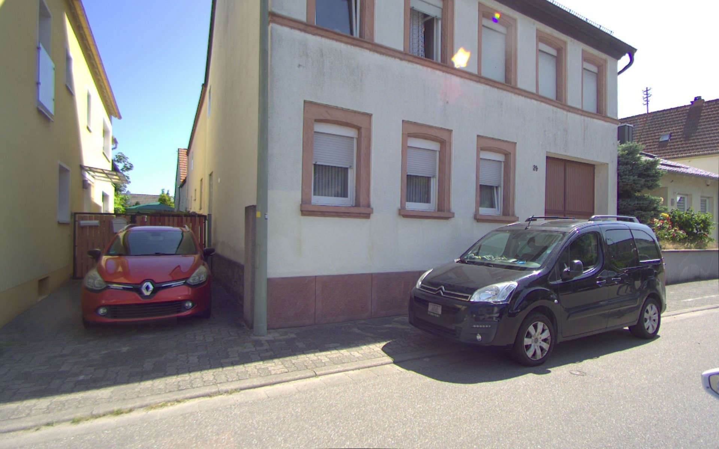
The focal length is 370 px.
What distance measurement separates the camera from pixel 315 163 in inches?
257

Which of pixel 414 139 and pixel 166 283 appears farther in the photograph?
pixel 414 139

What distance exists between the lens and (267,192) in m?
5.61

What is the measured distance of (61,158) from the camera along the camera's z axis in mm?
8648

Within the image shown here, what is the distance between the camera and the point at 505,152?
27.2 ft

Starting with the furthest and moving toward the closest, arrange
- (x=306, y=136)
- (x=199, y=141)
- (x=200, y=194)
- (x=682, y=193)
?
1. (x=682, y=193)
2. (x=199, y=141)
3. (x=200, y=194)
4. (x=306, y=136)

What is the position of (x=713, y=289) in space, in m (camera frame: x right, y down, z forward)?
(9.92, 1.70, 10.40)

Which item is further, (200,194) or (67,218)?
(200,194)

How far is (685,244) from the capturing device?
13.4m

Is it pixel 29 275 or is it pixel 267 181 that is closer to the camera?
pixel 267 181

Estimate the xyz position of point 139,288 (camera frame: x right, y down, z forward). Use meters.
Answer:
(-3.09, 0.81, 5.11)

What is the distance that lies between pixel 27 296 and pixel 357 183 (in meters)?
6.15

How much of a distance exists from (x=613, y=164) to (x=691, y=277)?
548 centimetres

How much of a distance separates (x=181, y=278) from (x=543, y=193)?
8.50 m

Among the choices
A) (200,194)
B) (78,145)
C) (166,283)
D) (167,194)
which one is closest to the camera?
(166,283)

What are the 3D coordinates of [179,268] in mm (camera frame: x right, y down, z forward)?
(-2739, 595, 5514)

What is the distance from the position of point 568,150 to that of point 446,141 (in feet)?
13.5

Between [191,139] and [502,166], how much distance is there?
1757 cm

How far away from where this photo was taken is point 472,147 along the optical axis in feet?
25.3

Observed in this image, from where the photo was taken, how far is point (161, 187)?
4772 cm

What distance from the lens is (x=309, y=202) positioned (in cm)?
586

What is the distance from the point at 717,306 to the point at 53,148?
14.9 m

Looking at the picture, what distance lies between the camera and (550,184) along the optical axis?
9617 millimetres
